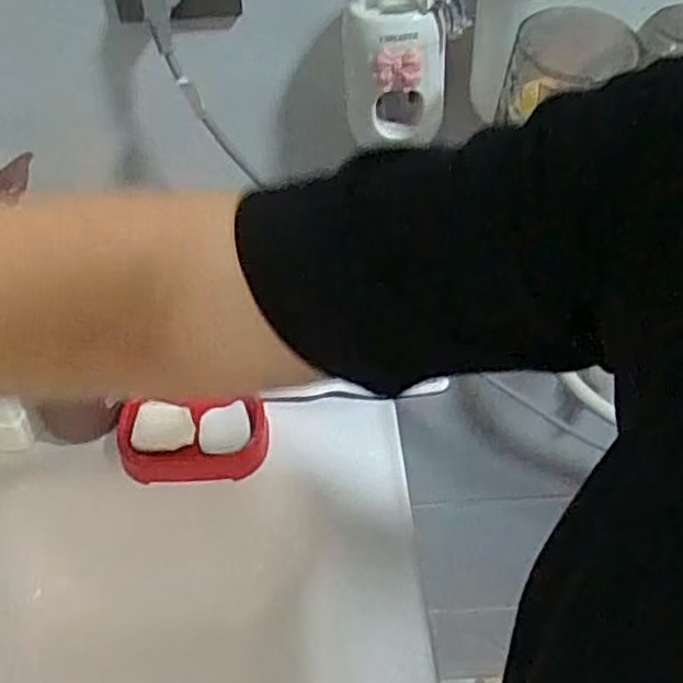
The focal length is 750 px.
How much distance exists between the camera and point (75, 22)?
51.0 centimetres

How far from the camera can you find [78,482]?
68.4 cm

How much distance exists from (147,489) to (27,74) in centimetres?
37.5

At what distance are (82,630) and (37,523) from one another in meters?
0.10

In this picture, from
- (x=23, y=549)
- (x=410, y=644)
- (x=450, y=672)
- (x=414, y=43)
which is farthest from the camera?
(x=450, y=672)

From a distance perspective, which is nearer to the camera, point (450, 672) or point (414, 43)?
point (414, 43)

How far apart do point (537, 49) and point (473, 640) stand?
1160 mm

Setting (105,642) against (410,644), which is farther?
(105,642)

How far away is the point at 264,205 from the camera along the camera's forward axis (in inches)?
12.06

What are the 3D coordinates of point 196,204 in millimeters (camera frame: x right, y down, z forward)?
(-59, -55, 298)

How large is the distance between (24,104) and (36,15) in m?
0.08

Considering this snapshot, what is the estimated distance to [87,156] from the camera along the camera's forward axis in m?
0.60

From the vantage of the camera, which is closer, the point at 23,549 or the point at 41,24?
the point at 41,24

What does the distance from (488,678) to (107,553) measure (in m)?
0.95

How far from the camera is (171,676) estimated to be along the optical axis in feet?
2.27

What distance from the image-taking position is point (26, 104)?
0.56 m

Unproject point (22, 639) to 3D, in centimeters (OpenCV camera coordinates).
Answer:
(-28.1, 26.1, 67.0)

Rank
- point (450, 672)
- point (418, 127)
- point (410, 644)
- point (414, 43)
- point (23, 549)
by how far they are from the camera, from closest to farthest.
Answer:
point (414, 43), point (418, 127), point (410, 644), point (23, 549), point (450, 672)

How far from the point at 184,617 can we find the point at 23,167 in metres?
0.42

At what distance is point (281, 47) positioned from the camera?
528mm

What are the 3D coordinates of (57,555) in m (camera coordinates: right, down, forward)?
(-0.256, 0.192, 0.684)

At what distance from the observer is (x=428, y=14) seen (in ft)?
1.53

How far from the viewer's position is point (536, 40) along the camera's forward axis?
45.1 centimetres
